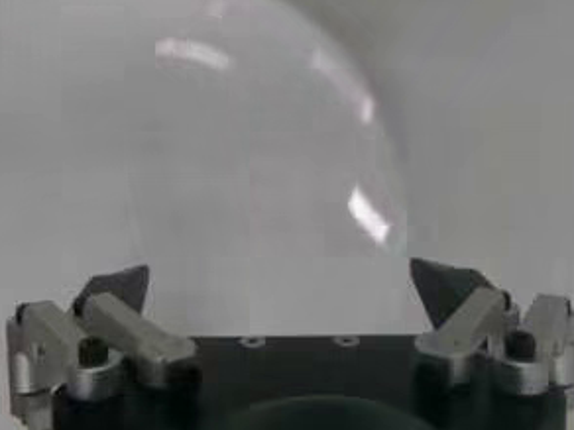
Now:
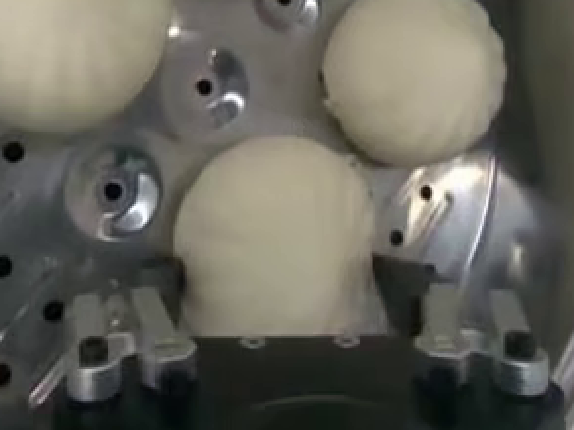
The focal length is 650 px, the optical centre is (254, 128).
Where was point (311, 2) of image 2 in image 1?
out of view
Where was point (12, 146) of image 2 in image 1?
out of view
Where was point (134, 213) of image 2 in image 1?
out of view
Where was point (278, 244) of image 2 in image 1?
out of view
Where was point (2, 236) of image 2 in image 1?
out of view
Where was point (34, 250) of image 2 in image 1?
out of view
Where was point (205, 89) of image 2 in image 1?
out of view
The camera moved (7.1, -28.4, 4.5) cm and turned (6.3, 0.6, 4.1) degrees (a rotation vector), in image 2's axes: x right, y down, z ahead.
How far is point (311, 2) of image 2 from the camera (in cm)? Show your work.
In image 1: out of view, so can't triangulate
Depth by eye ≈ 26.7 cm
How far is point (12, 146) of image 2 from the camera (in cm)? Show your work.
In image 1: out of view, so can't triangulate
Depth by eye ≈ 21.7 cm
